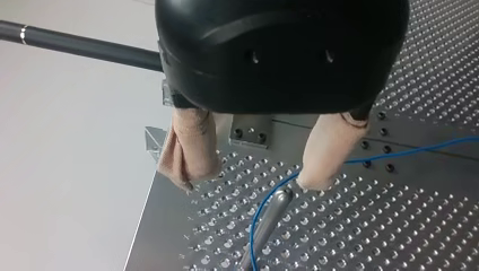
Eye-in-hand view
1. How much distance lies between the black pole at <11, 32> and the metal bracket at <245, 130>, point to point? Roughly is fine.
393 millimetres.
